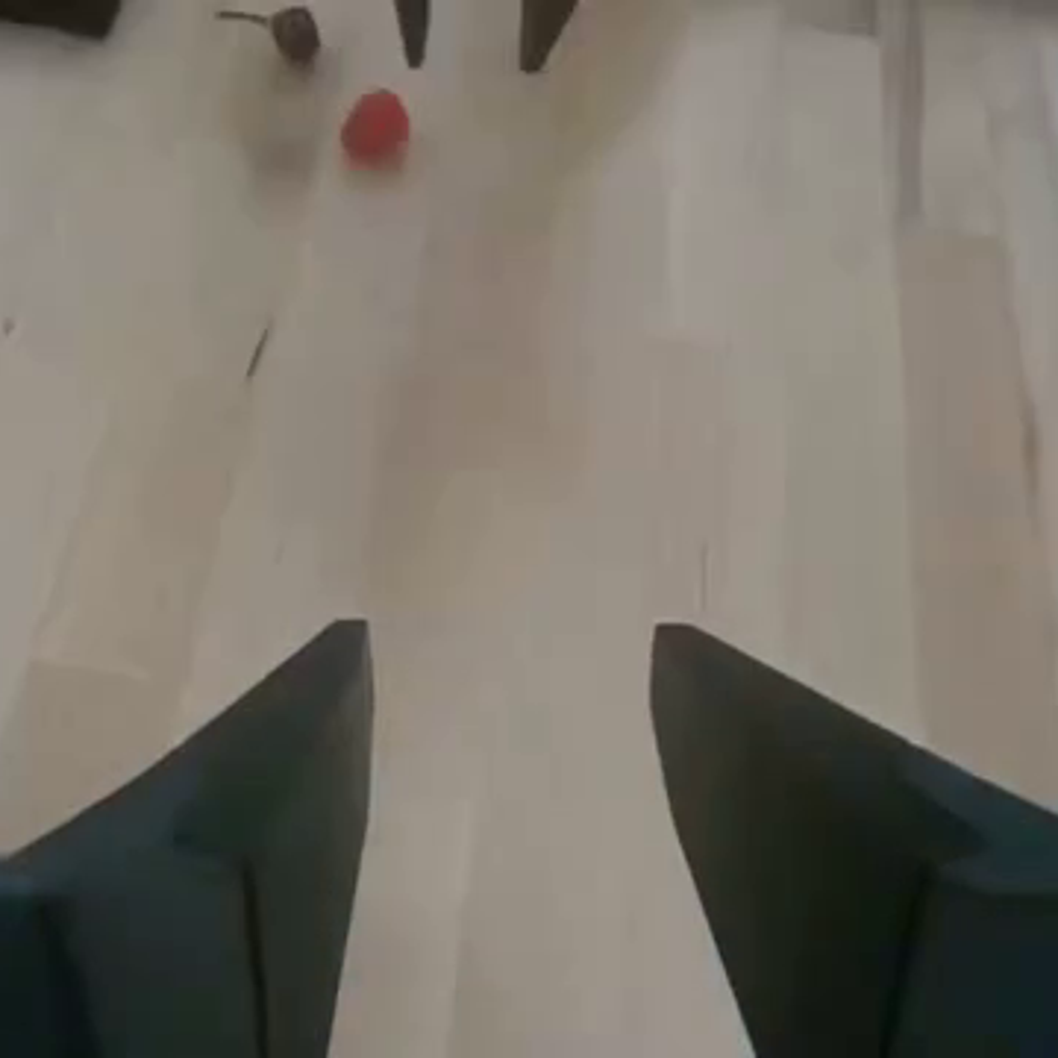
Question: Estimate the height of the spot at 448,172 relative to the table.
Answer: Its height is 0.0 cm.

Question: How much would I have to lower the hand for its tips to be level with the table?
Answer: The drop is 18.1 cm.

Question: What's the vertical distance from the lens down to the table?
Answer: It's 28.7 cm up.

